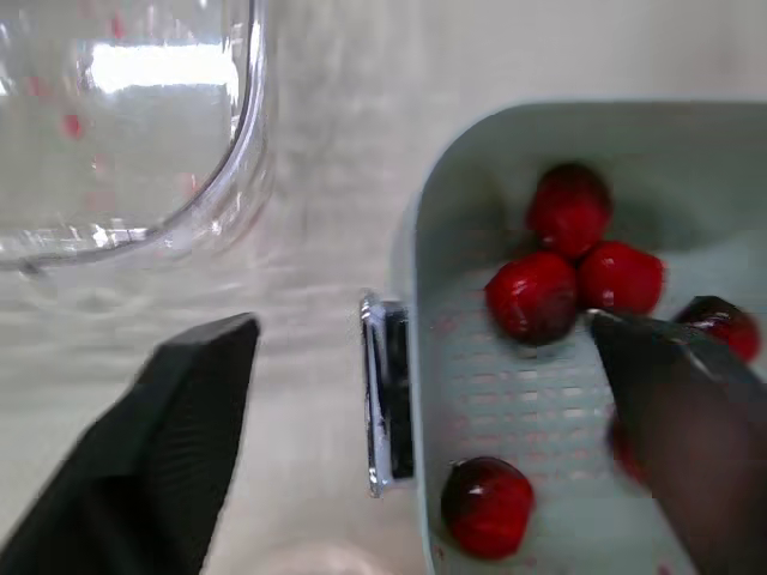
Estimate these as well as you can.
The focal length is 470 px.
From end to end, how long is the chrome handle? 4.0 centimetres
Compute the depth of the colander @ [509, 422] in camera coordinates. 16.3 centimetres
For the log: distance between the colander @ [509, 422] and the chrome handle @ [385, 318]? 8.4 centimetres
